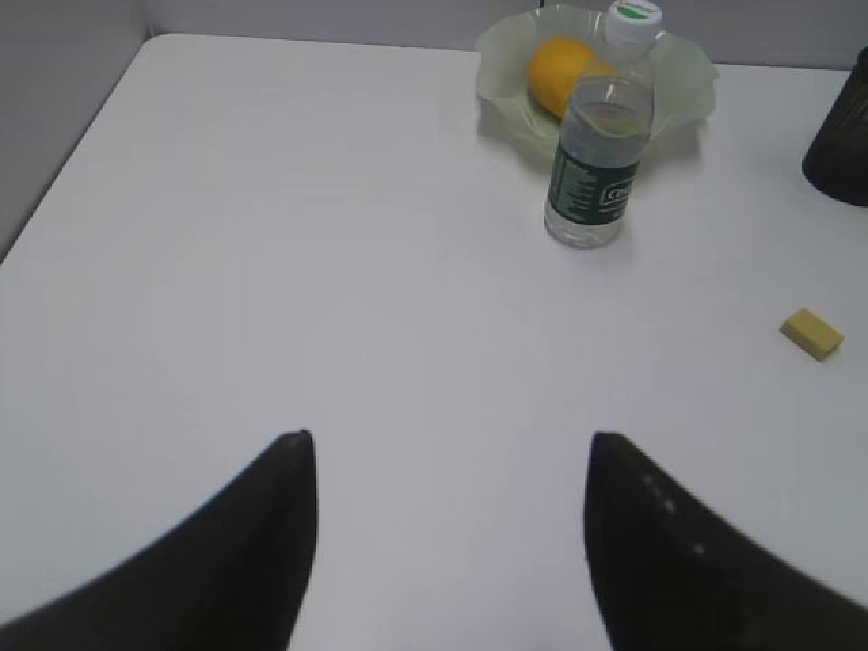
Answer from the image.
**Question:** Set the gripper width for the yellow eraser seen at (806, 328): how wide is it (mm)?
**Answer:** Probably around 22mm.

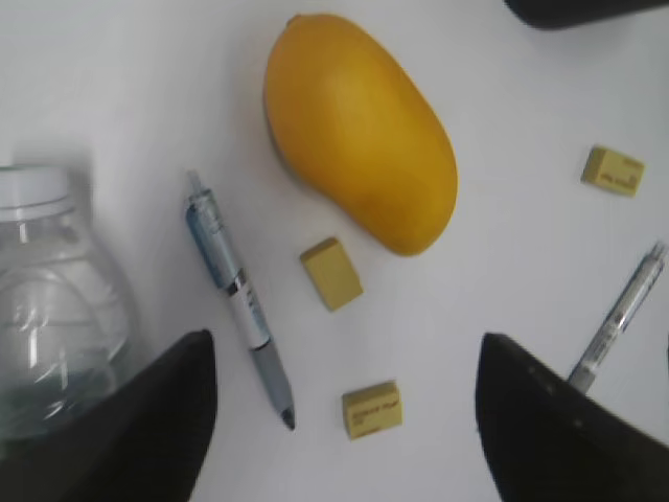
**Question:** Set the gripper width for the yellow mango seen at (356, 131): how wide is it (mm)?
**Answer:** Probably around 61mm.

